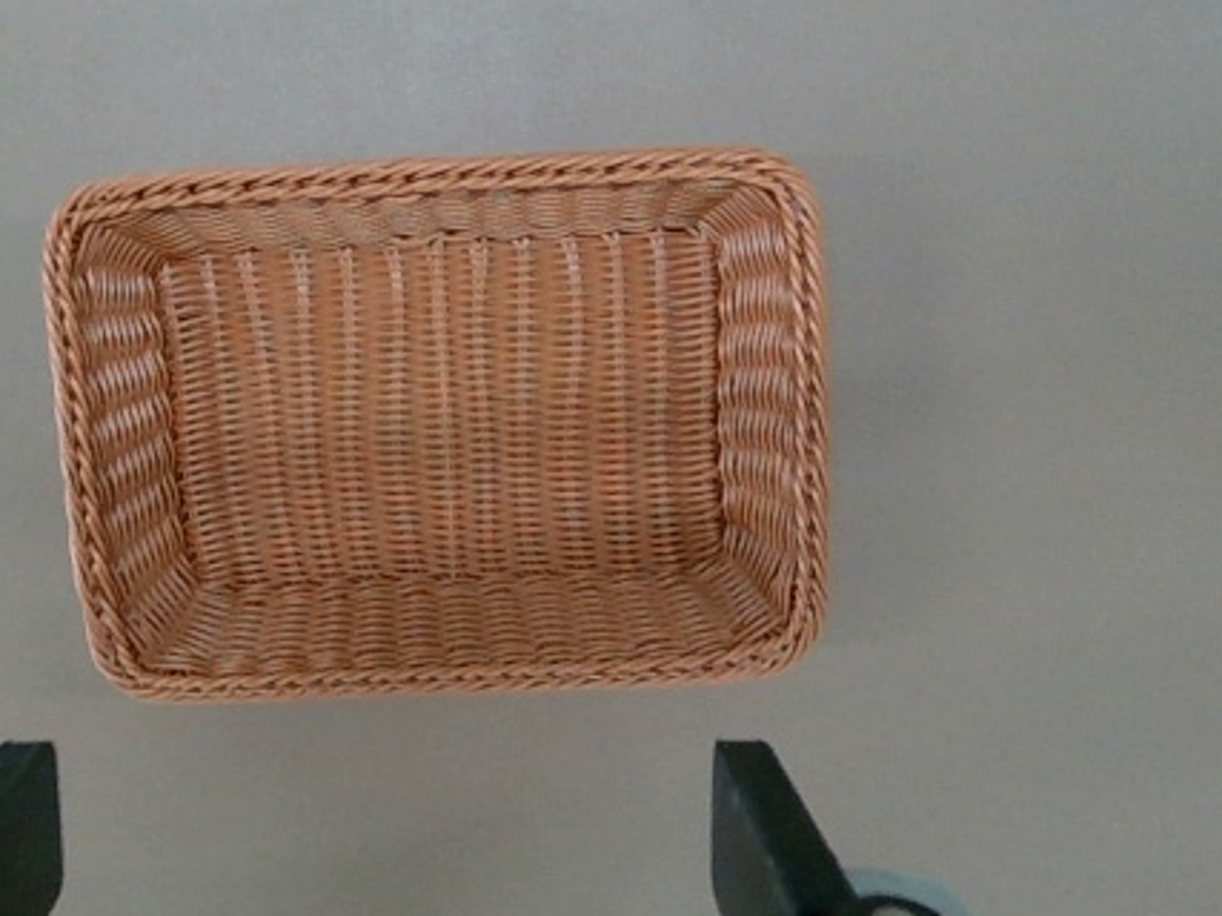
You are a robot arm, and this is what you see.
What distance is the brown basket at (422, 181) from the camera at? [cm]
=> 48.9
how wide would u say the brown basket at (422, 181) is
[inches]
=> 9.3
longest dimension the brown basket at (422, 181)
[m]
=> 0.340
